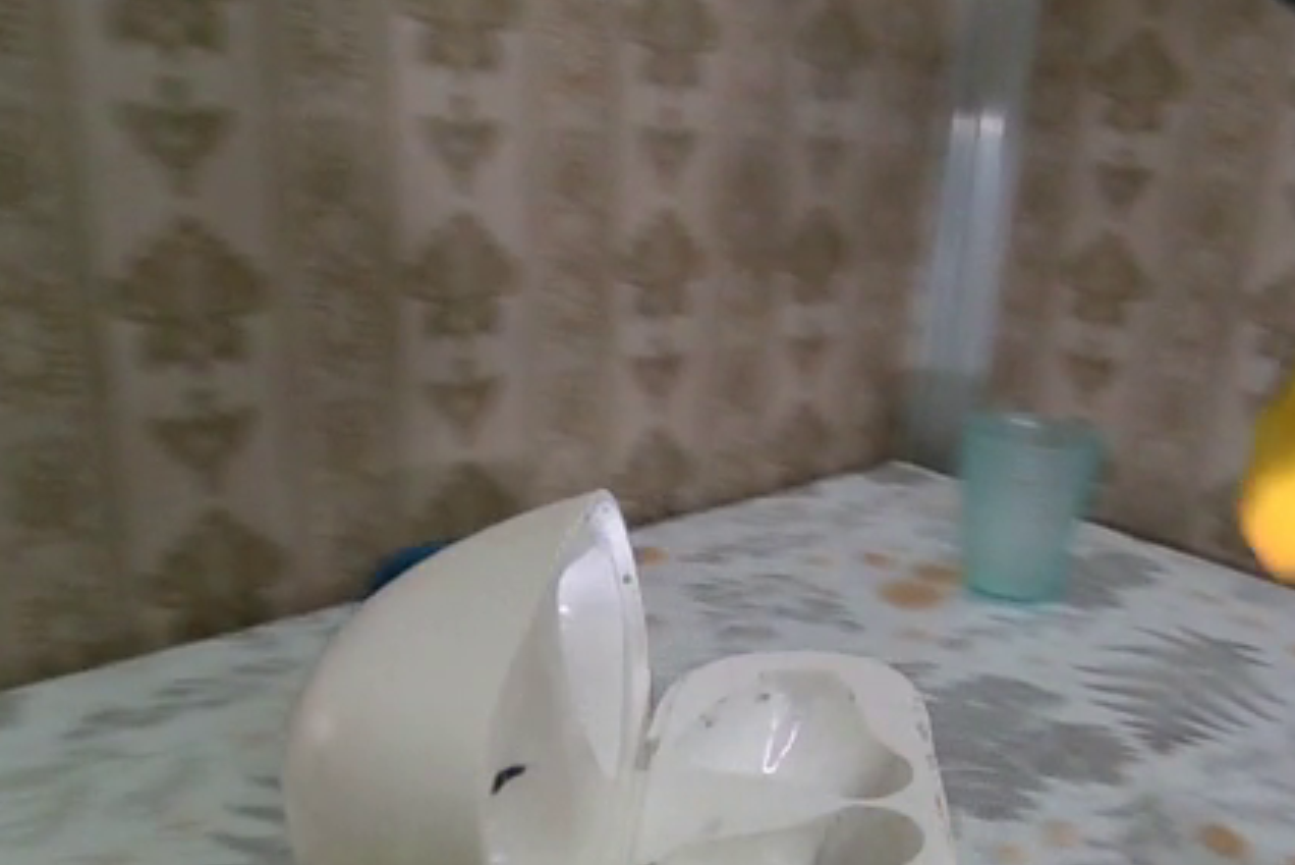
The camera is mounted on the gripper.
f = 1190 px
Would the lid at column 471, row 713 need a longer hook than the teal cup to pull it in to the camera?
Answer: no
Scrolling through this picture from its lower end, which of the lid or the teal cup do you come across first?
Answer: the lid
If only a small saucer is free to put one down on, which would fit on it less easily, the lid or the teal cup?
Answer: the teal cup
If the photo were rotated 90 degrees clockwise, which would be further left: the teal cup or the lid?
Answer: the lid
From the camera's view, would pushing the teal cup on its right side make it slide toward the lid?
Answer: yes
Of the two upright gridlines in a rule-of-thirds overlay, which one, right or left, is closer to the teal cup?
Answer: right
